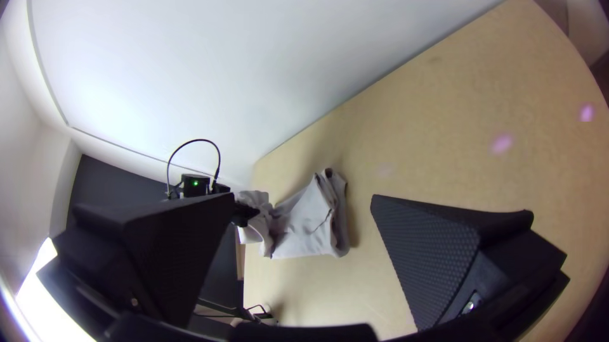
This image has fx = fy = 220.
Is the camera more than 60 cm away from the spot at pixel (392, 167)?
No.

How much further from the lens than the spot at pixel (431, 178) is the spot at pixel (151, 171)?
Approximately 99.4 cm.

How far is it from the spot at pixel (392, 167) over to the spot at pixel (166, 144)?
roughly 98.4 cm

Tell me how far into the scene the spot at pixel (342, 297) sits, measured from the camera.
Its depth is about 39.5 cm.

